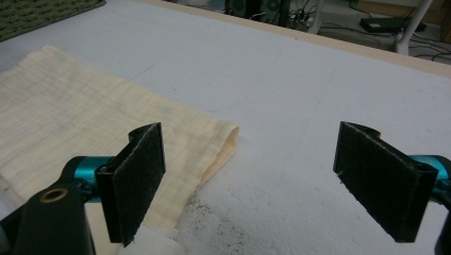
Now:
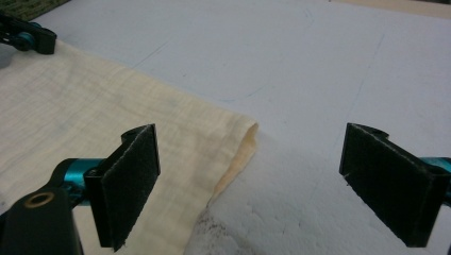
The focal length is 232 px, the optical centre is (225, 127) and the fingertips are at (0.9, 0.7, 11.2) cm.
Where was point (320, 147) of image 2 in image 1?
[286, 148]
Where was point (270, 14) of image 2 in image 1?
[247, 45]
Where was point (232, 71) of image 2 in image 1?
[217, 88]
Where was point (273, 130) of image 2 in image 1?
[249, 134]
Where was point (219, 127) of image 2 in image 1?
[207, 129]
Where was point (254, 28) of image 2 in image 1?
[234, 55]
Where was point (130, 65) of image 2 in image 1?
[126, 78]
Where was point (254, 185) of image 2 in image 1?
[234, 175]
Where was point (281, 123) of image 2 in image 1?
[255, 130]
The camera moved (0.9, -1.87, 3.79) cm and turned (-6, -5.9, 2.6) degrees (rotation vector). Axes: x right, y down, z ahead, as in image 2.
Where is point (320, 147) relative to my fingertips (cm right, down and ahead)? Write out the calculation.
In image 1: (286, 148)
Lens distortion: small
Corrected for the turn = (286, 148) rotated by (6, 5.9, -2.6) degrees = (312, 121)
Parallax in y = 121 − 147 = -26 px
Pixels from centre = 121 − 127 = -6 px
Depth = (focal length × move down − pixels from centre × move ahead) / parallax = (232 × (-1.87) − (-6) × 3.79) / (-26) = (-433.84 − (-22.74)) / (-26) = -411.1 / (-26) = 15.8 cm
Right of the camera = (x − centre x) × depth / focal length = (320 − 225) × 15.8 / 232 = 6.5 cm
Down from the camera = (y − centre y) × depth / focal length = (147 − 127) × 15.8 / 232 = 1.4 cm
Offset = (right, down, depth) − fingertips = (6.5, 1.4, 15.8) − (0.9, 0.7, 11.2) = (5.6, 0.7, 4.6) cm
Would the fingertips close on that exact spot? no
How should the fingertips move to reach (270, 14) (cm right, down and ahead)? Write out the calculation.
In image 1: (247, 45)
Lens distortion: small
Corrected for the turn = (247, 45) rotated by (6, 5.9, -2.6) degrees = (268, 13)
Parallax in x = 268 − 270 = -2 px, too small to triangulate
Depth by eye ≈ 27.7 cm
Right of the camera ≈ 5.5 cm
Down from the camera ≈ -13.6 cm
Offset = (right, down, depth) − fingertips = (5.5, -13.6, 27.7) − (0.9, 0.7, 11.2) = (4.6, -14.3, 16.5) cm
Would the fingertips close on that exact spot? no
